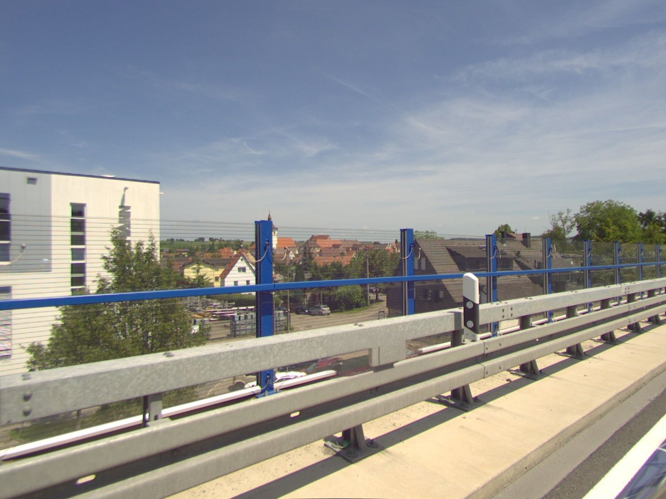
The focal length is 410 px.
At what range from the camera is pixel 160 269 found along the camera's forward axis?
131ft

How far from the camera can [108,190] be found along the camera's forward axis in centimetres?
3712

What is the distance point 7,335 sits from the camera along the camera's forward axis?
107 feet

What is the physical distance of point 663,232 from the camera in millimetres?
64777

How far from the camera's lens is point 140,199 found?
127 ft

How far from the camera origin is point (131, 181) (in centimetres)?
3826

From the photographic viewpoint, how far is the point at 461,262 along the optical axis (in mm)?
39550

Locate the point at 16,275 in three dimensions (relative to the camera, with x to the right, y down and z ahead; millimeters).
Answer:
(-25021, 1952, 33115)

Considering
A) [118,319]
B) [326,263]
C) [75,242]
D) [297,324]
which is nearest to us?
[118,319]

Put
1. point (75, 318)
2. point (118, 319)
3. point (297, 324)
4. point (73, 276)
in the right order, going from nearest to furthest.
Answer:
1. point (75, 318)
2. point (118, 319)
3. point (73, 276)
4. point (297, 324)

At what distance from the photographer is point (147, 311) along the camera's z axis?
1513 centimetres

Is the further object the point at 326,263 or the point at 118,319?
the point at 326,263

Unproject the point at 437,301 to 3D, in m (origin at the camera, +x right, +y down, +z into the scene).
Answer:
(9.79, 4.64, 38.36)

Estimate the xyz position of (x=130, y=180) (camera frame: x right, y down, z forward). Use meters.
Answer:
(-18.51, -6.14, 38.22)

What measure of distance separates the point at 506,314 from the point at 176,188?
36334 millimetres

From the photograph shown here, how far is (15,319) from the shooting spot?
33.1 metres

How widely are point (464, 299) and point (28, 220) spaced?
120 ft

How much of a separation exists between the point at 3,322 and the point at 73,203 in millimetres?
10330

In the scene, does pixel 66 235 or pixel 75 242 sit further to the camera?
pixel 75 242

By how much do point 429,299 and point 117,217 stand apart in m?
29.7

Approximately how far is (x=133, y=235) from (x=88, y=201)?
4.58 metres

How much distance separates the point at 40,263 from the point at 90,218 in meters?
5.15

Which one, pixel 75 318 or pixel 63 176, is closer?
pixel 75 318
